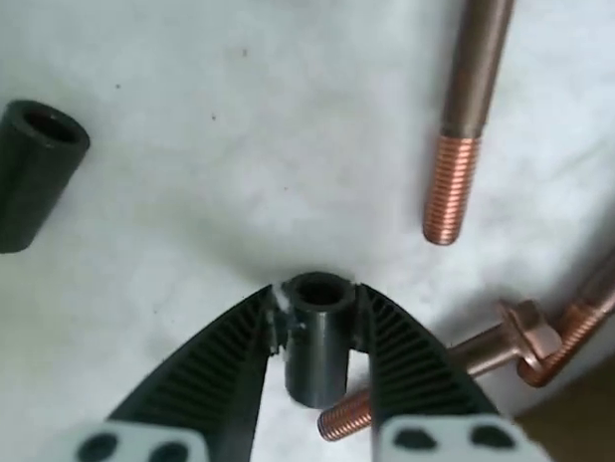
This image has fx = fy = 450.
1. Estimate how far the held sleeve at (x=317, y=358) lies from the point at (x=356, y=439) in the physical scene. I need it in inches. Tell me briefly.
2.4 inches or so.
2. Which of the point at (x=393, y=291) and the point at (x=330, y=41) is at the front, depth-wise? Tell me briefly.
The closer one is the point at (x=330, y=41).
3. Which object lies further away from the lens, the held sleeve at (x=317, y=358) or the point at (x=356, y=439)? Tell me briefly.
The point at (x=356, y=439) is the farther one.
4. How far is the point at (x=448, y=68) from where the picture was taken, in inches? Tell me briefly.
I'd say 4.4 inches.
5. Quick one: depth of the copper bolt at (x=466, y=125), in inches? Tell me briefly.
I'd estimate 4.2 inches.
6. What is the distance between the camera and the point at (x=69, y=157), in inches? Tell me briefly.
About 4.4 inches.
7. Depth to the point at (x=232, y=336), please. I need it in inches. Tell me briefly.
Close to 4.3 inches.
